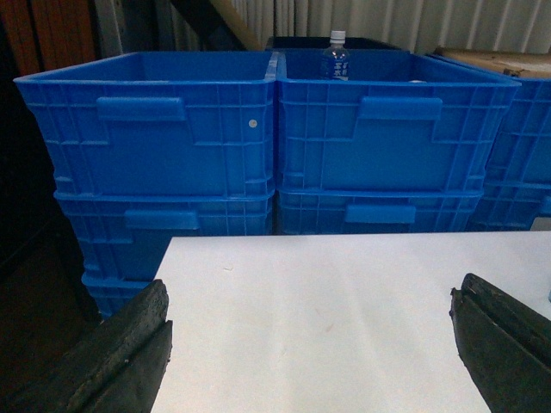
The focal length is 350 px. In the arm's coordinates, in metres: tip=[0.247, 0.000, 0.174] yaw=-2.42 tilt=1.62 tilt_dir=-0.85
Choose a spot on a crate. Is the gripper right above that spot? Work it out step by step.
Crate: at (151, 124)
Going straight down, the gripper lands: below the image
Gap right in the image: about -0.166 m
Gap up in the image: about 0.358 m
Image right, in the arm's axes = (cos(yaw), sin(yaw)) = (cos(-2.42), sin(-2.42)) = (-0.751, -0.661)
Image up, in the arm's axes = (-sin(yaw), cos(yaw)) = (0.661, -0.751)
Move = gap right * image right + gap up * image up = -0.166 * (-0.751, -0.661) + 0.358 * (0.661, -0.751) = (0.361, -0.159) m
Goal = tip + move = (0.247, 0.000) + (0.361, -0.159) = (0.608, -0.159) m
Distance to move = sqrt(0.361^2 + (-0.159)^2) = 0.394 m
Lined up (within 0.02 m)? 0.394 >= 0.02, so no
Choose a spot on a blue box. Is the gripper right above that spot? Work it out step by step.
Blue box: at (305, 212)
Going straight down, the gripper lands: below the image
Gap right in the image: about 0.030 m
Gap up in the image: about 0.394 m
Image right, in the arm's axes = (cos(yaw), sin(yaw)) = (cos(-2.42), sin(-2.42)) = (-0.751, -0.661)
Image up, in the arm's axes = (-sin(yaw), cos(yaw)) = (0.661, -0.751)
Move = gap right * image right + gap up * image up = 0.030 * (-0.751, -0.661) + 0.394 * (0.661, -0.751) = (0.238, -0.316) m
Goal = tip + move = (0.247, 0.000) + (0.238, -0.316) = (0.485, -0.316) m
Distance to move = sqrt(0.238^2 + (-0.316)^2) = 0.396 m
Lined up (within 0.02 m)? 0.396 >= 0.02, so no
